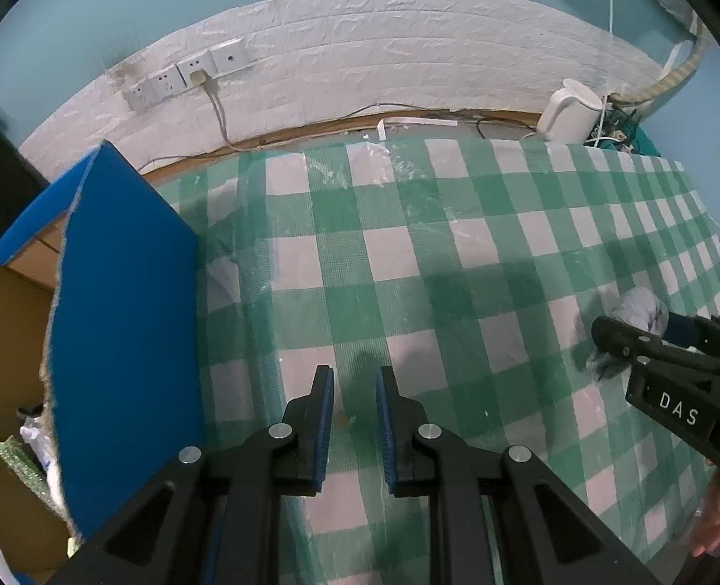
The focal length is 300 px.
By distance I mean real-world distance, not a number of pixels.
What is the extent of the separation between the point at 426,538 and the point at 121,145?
3.319ft

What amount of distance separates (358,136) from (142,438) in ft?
2.576

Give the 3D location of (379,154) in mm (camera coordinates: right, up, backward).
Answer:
(14, 99, -196)

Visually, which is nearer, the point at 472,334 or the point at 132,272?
the point at 132,272

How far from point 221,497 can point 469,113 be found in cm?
92.6

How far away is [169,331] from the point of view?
14.1 centimetres

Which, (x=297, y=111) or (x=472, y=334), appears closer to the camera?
(x=472, y=334)

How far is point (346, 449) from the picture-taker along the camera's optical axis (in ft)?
0.454

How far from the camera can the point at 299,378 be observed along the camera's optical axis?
0.486ft

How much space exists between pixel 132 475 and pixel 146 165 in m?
0.936

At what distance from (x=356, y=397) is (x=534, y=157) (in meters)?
0.232

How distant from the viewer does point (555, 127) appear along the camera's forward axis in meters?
0.541

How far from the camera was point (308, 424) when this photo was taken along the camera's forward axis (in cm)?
8.1

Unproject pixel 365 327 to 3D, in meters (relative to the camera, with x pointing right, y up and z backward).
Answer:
(0.003, -0.020, -0.166)

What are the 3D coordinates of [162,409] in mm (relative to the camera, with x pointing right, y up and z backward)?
(-97, -58, -116)

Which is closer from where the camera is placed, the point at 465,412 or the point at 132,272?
the point at 132,272

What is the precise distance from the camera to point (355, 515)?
0.125 meters

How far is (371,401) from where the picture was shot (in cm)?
15.1

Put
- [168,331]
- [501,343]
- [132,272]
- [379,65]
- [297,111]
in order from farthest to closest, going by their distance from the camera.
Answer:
1. [297,111]
2. [379,65]
3. [501,343]
4. [168,331]
5. [132,272]

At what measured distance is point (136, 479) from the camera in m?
0.078

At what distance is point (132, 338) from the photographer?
0.351ft

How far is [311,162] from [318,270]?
0.082m

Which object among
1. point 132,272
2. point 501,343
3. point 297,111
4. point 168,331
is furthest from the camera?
point 297,111
